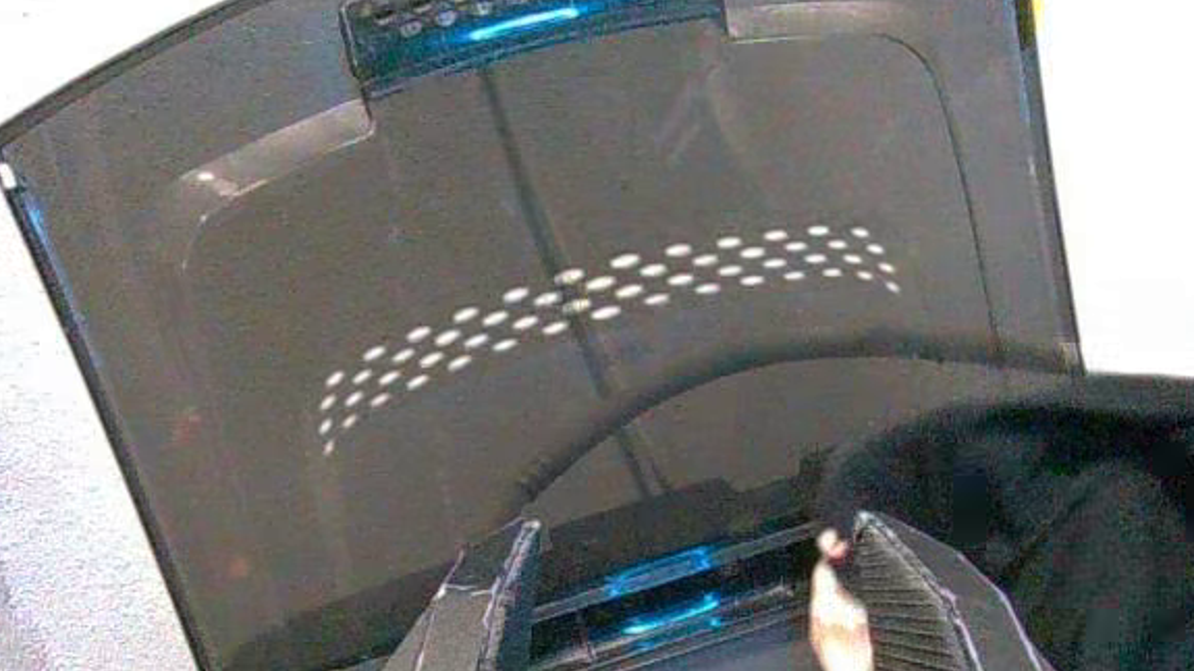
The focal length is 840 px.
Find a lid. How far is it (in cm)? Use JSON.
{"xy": [418, 204], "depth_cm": 32.9}
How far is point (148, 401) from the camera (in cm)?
33.4
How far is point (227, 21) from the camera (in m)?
0.30
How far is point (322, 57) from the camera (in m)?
0.31
